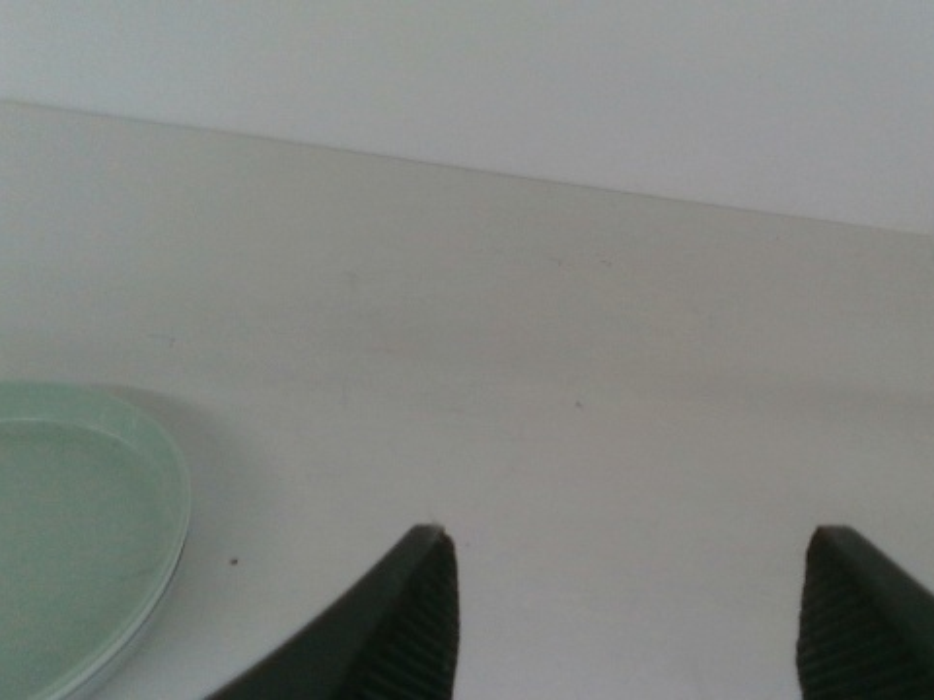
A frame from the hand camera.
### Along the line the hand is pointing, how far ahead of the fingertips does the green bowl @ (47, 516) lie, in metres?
That'd be 0.232 metres.

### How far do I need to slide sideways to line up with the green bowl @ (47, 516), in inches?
9.5 inches to the left.

